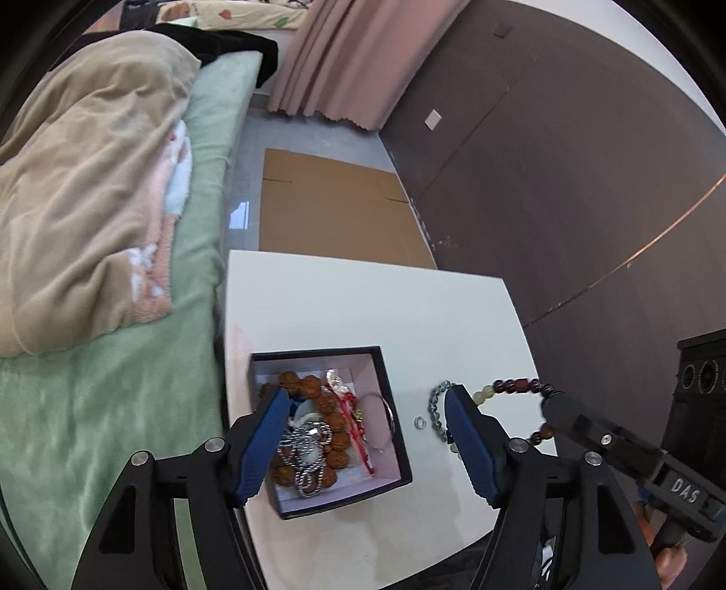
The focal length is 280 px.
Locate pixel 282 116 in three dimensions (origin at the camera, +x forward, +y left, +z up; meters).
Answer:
(1.213, 0.458, 1.105)

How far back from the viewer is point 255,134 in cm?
106.0

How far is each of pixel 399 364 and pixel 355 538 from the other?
189 millimetres

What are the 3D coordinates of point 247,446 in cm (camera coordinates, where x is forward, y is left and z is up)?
(7.4, 3.6, -4.0)

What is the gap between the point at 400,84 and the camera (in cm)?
111.2

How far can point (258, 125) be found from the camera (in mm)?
1098

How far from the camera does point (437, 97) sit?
1019 mm

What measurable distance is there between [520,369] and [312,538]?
368 mm

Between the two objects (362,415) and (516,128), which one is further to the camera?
(516,128)

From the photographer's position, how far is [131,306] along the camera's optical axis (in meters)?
0.182

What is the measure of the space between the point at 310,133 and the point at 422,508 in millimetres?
1562

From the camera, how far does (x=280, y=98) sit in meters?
1.061

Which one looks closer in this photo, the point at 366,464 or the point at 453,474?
the point at 366,464

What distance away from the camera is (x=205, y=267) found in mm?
262

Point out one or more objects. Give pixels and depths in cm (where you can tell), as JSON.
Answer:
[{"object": "bead bracelet", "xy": [512, 386]}, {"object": "box", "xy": [385, 391], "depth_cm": 21.8}, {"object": "dark panelled wall", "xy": [544, 172], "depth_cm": 64.7}, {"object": "flattened cardboard sheet", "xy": [336, 209], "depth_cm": 103.3}, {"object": "small white table", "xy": [363, 309], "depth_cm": 31.2}, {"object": "bed", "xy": [135, 371], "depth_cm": 17.9}]

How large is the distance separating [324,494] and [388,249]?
949mm

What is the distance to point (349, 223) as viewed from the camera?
1023 millimetres
